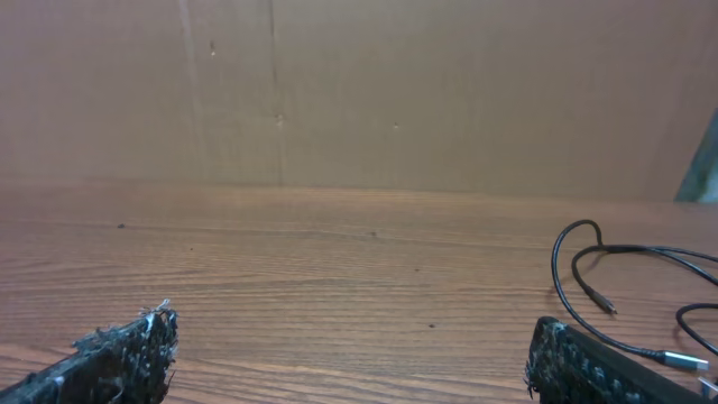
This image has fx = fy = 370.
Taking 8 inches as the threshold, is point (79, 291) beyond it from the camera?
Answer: Yes
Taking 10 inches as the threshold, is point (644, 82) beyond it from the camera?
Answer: Yes
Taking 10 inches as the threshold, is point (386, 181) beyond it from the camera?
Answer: Yes
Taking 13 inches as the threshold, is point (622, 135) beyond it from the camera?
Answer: Yes
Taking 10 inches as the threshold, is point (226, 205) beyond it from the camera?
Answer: Yes
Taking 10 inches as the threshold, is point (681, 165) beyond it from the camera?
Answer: Yes
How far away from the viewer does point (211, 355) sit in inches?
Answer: 12.4 inches
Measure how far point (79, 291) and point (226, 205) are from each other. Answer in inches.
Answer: 8.9 inches
